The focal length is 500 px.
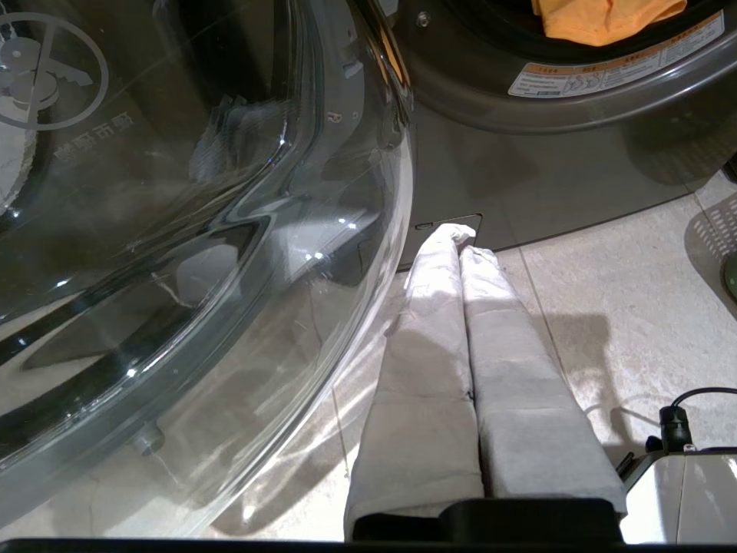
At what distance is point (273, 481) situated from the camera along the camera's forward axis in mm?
674

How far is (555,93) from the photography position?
52.7 centimetres

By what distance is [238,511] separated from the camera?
664 mm

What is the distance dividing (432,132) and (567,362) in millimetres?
416

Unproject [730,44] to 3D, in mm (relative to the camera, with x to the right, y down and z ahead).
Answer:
(393, -253, 508)

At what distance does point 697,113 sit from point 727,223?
1.019 ft

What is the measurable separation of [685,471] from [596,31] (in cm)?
42.3

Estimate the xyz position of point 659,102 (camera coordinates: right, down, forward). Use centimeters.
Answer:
(32.8, -19.7, 53.6)

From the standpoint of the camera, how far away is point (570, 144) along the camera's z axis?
563mm

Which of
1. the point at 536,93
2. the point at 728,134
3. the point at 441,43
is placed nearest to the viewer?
the point at 441,43

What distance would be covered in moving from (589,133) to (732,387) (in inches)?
17.52

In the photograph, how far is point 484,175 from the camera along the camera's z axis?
0.584m

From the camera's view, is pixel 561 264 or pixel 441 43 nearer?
pixel 441 43

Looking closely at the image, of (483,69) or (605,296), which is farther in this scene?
(605,296)

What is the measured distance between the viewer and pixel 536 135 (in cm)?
53.6

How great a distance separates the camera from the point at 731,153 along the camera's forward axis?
70.5 cm

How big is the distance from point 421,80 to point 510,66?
101 millimetres

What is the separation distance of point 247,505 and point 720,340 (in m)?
0.723

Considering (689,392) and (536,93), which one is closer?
(536,93)

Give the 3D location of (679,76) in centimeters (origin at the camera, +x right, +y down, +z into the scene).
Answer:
(34.8, -22.4, 52.9)

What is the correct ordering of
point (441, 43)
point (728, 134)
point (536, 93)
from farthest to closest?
1. point (728, 134)
2. point (536, 93)
3. point (441, 43)

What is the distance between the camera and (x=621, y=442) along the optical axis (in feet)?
2.159

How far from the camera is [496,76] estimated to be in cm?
49.1
